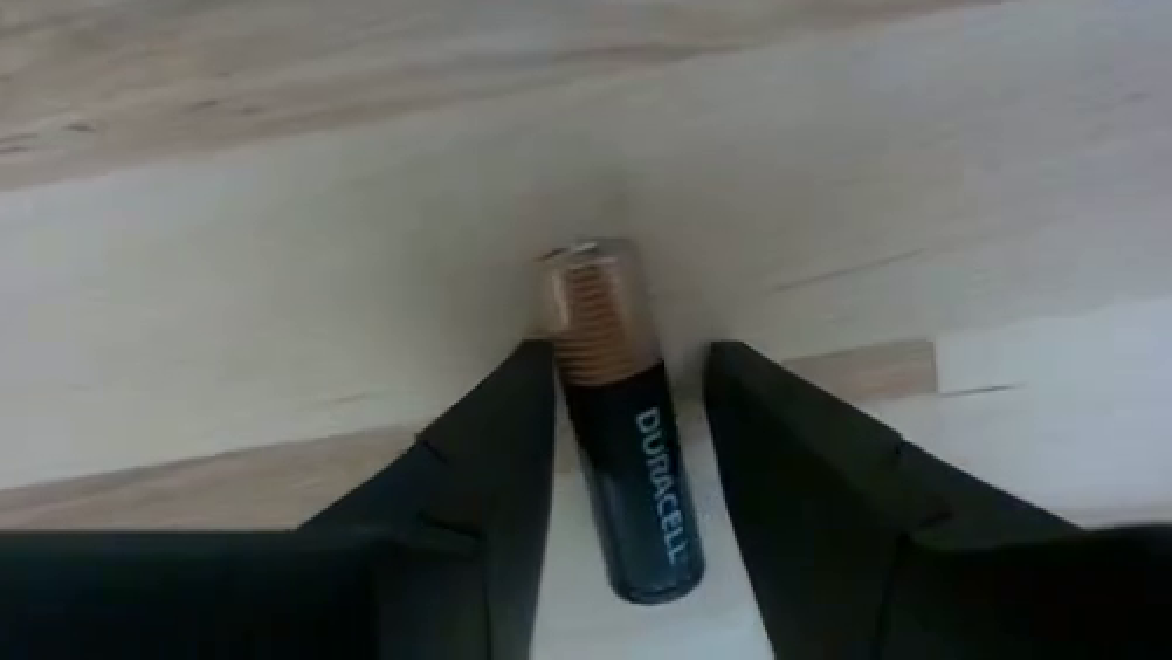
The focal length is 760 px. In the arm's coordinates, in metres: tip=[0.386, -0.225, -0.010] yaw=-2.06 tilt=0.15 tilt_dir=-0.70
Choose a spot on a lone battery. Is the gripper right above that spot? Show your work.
Lone battery: pixel (623, 431)
Going straight down, the gripper lands at: (629, 377)
Error right in the picture ≈ -0.004 m
Error up in the picture ≈ 0.000 m
Picture right, in the arm's axes = (cos(yaw), sin(yaw)) = (cos(-2.06), sin(-2.06)) = (-0.470, -0.883)
Picture up, in the arm's axes = (-sin(yaw), cos(yaw)) = (0.883, -0.470)
Move = error right * picture right + error up * picture up = -0.004 * (-0.470, -0.883) + 0.000 * (0.883, -0.470) = (0.002, 0.004) m
Goal = tip + move = (0.386, -0.225) + (0.002, 0.004) = (0.388, -0.221) m
Length of the move = sqrt(0.002^2 + 0.004^2) = 0.004 m
Lined up (within 0.02 m)? 0.004 < 0.02, so yes
